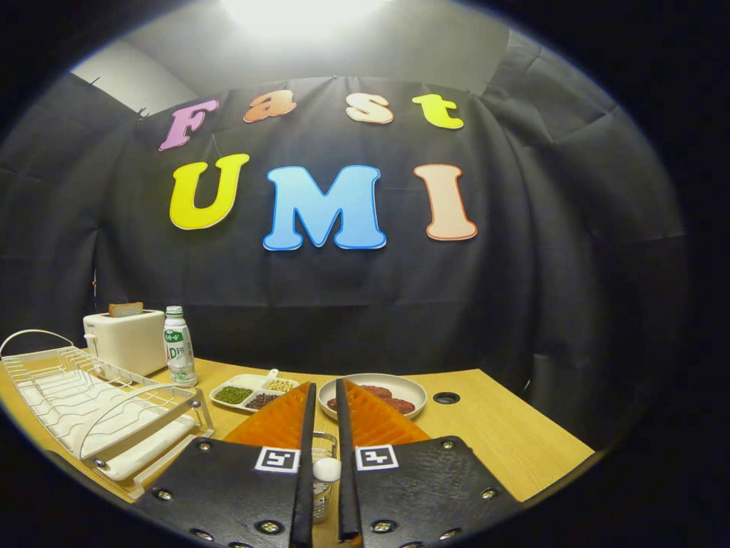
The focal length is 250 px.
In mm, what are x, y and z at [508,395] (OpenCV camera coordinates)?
(319, 284, 405)

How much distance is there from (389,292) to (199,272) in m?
0.58

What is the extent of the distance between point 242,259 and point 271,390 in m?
0.44

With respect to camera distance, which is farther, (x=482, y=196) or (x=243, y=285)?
(x=482, y=196)

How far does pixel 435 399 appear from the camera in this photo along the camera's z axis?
0.43m

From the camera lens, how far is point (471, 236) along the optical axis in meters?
0.73

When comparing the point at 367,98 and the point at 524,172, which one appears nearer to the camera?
the point at 524,172

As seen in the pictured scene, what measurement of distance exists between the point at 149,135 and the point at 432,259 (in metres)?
1.39

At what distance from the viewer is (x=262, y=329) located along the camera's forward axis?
656 mm

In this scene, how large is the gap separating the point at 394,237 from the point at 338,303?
0.27m

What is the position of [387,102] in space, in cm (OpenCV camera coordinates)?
(12.6, -80.1, 78.1)

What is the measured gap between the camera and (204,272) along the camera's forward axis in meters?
0.65

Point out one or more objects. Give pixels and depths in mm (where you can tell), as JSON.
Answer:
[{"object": "white dish rack", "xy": [93, 407]}, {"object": "plate", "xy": [406, 387], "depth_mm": 471}, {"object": "white spoon", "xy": [326, 468]}, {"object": "bottle", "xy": [179, 346], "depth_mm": 365}, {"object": "toaster", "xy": [126, 342], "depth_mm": 299}]

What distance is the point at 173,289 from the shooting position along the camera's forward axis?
2.059 feet

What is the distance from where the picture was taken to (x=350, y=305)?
692 mm

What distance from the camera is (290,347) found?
0.66 metres

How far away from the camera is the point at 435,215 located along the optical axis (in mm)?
735

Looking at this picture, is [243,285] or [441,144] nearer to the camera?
[243,285]
